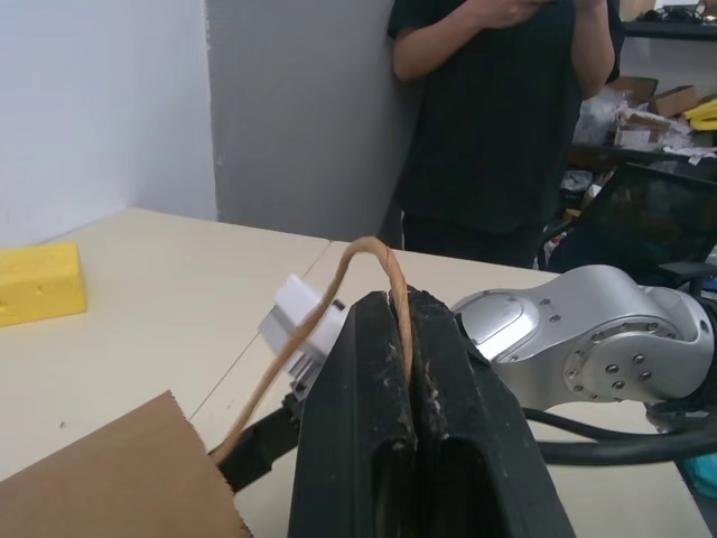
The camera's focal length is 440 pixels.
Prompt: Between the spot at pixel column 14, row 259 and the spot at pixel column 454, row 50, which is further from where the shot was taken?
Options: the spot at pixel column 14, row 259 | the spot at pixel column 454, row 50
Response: the spot at pixel column 454, row 50

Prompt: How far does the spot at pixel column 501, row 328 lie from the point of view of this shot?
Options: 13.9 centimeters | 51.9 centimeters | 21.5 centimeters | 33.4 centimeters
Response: 21.5 centimeters

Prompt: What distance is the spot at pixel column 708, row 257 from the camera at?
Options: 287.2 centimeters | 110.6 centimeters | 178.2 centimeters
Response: 110.6 centimeters

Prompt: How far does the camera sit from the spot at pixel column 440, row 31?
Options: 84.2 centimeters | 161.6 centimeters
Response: 84.2 centimeters

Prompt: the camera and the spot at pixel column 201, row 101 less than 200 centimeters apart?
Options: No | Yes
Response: Yes

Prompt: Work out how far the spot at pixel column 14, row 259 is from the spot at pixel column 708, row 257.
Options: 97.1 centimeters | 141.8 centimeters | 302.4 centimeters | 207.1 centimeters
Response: 141.8 centimeters

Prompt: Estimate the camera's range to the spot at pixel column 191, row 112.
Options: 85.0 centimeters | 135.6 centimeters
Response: 85.0 centimeters

